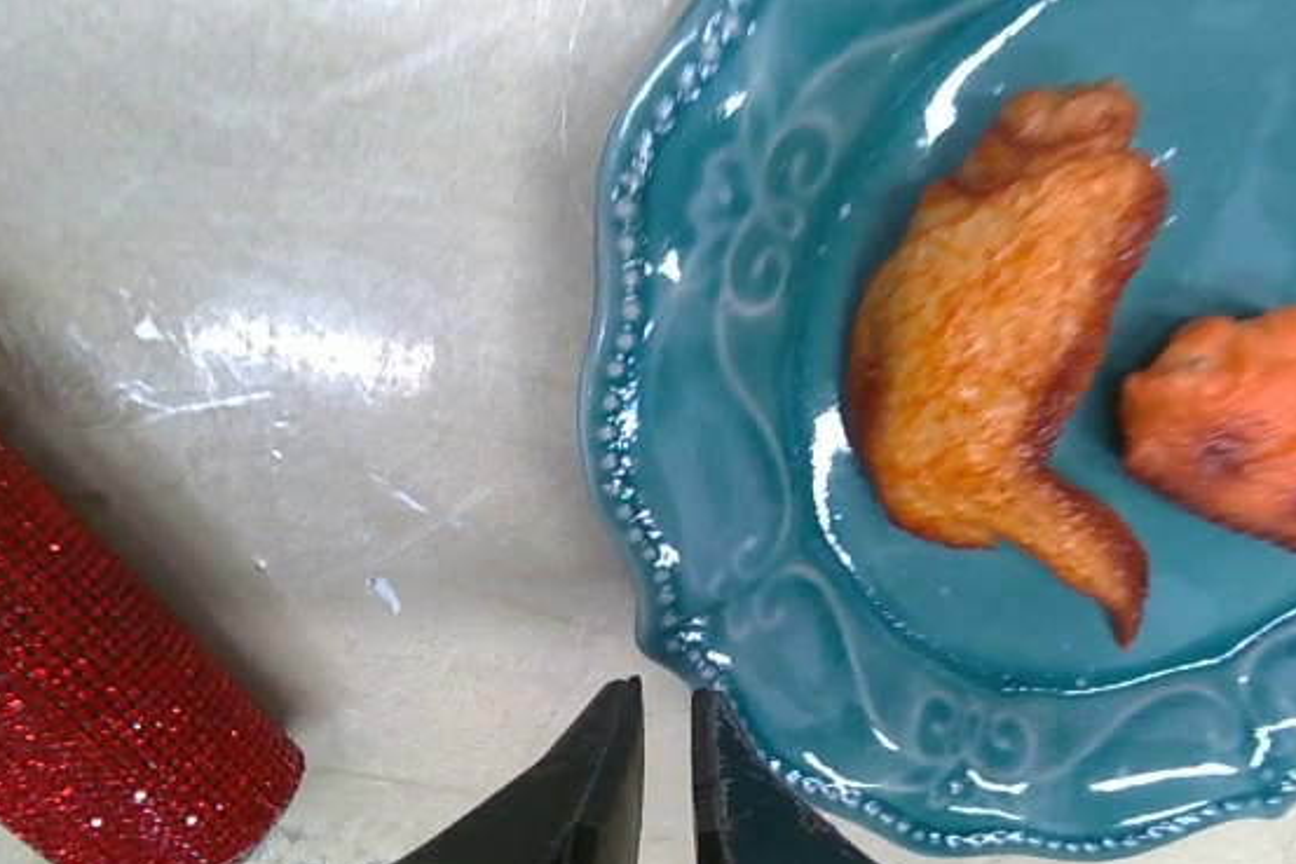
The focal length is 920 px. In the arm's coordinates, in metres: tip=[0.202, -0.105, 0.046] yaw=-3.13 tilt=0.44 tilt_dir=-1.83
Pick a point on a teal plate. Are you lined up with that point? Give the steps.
Teal plate: pixel (931, 691)
Where the gripper would land: (653, 623)
Gap right in the picture ≈ 0.061 m
Gap up in the picture ≈ -0.026 m
Picture right, in the arm's axes = (cos(yaw), sin(yaw)) = (cos(-3.13), sin(-3.13)) = (-1.000, -0.012)
Picture up, in the arm's axes = (-sin(yaw), cos(yaw)) = (0.012, -1.000)
Move = gap right × picture right + gap up × picture up = 0.061 × (-1.000, -0.012) + (-0.026) × (0.012, -1.000) = (-0.061, 0.025) m
Goal = tip + move = (0.202, -0.105) + (-0.061, 0.025) = (0.141, -0.080) m
Length of the move = √((-0.061)² + 0.025²) = 0.066 m
Lined up (within 0.02 m)? 0.066 ≥ 0.02, so no
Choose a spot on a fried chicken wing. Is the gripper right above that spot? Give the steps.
Fried chicken wing: pixel (985, 319)
Where the gripper would land: (653, 623)
Gap right in the picture ≈ 0.056 m
Gap up in the picture ≈ 0.056 m
Picture right, in the arm's axes = (cos(yaw), sin(yaw)) = (cos(-3.13), sin(-3.13)) = (-1.000, -0.012)
Picture up, in the arm's axes = (-sin(yaw), cos(yaw)) = (0.012, -1.000)
Move = gap right × picture right + gap up × picture up = 0.056 × (-1.000, -0.012) + 0.056 × (0.012, -1.000) = (-0.055, -0.057) m
Goal = tip + move = (0.202, -0.105) + (-0.055, -0.057) = (0.147, -0.162) m
Length of the move = √((-0.055)² + (-0.057)²) = 0.079 m
Lined up (within 0.02 m)? 0.079 ≥ 0.02, so no
